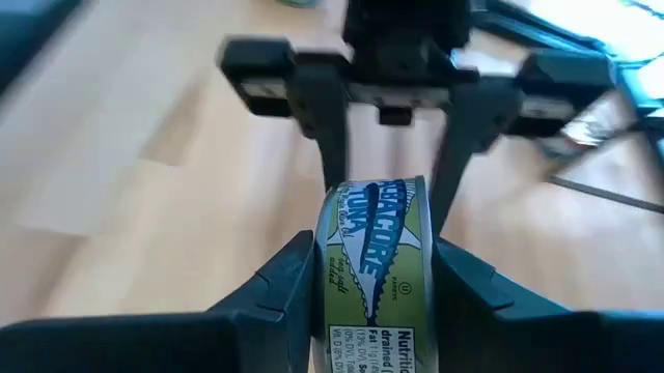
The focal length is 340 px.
**I'd like to know the distance between the surface at x=451, y=79 and the tuna can at x=375, y=270. Answer in cm. Leave out the unit.**
11.9

**How far is the surface at x=535, y=269 to the surface at x=70, y=102 in cm? Leave out the unit.**
46.6

**please estimate depth for the tuna can at x=375, y=270
Answer in cm. Leave out the unit.**
8.4

**Where along the depth axis is the surface at x=589, y=63, counting from the camera in cm? Leave out the unit.**
14.9

**Determine the additional camera distance of the surface at x=535, y=269 over the surface at x=70, y=102. Answer in cm. Leave out the unit.**
7.3

